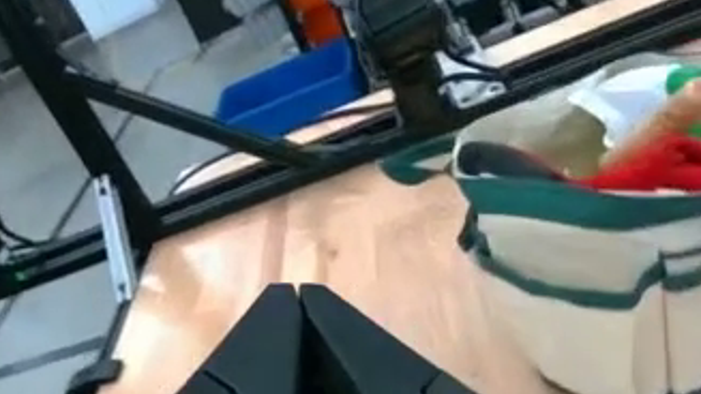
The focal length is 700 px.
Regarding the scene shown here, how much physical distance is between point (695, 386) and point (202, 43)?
198.62 inches

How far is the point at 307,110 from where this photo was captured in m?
2.50

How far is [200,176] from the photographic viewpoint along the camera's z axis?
3.004 feet

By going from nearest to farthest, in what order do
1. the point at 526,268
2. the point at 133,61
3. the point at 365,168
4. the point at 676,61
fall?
the point at 526,268, the point at 676,61, the point at 365,168, the point at 133,61

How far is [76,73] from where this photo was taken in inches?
28.60

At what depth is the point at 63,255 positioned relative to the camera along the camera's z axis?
87.8 cm

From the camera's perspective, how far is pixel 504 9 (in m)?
2.35

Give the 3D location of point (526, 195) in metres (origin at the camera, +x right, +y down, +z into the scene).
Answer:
(0.087, -0.001, 0.372)

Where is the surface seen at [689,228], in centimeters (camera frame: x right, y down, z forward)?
(14.8, 1.4, 33.7)

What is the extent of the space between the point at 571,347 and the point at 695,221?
0.09 metres

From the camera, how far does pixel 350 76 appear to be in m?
2.45

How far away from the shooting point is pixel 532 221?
36.9 cm

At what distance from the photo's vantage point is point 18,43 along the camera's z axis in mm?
699

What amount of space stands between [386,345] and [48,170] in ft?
14.83

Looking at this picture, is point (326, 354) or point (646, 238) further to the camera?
point (646, 238)

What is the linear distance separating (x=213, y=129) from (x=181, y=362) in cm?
27.8

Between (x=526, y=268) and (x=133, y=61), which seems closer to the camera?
(x=526, y=268)

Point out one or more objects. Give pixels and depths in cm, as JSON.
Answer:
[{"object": "bag", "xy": [661, 266], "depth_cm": 34.6}]
